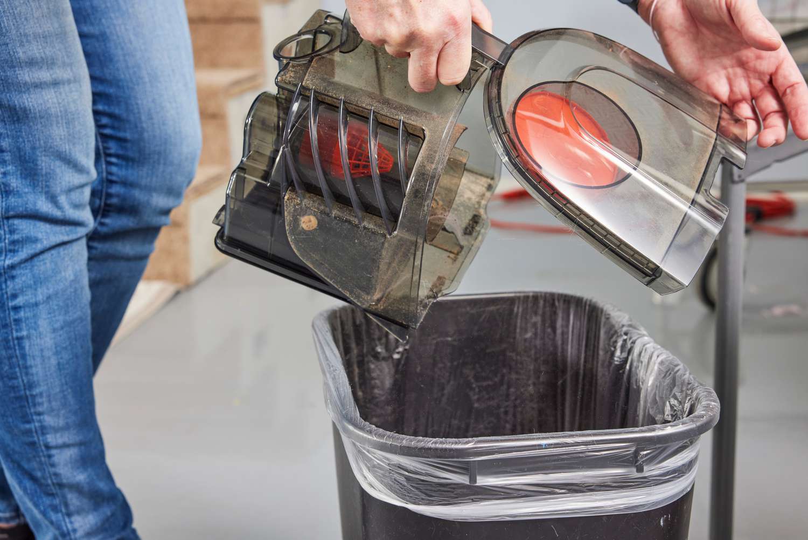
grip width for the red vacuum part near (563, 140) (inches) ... 2.9
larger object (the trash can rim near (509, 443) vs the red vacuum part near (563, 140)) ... trash can rim
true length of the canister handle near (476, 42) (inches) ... 6.2
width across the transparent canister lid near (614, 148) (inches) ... 6.7
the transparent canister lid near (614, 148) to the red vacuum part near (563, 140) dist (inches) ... 1.9
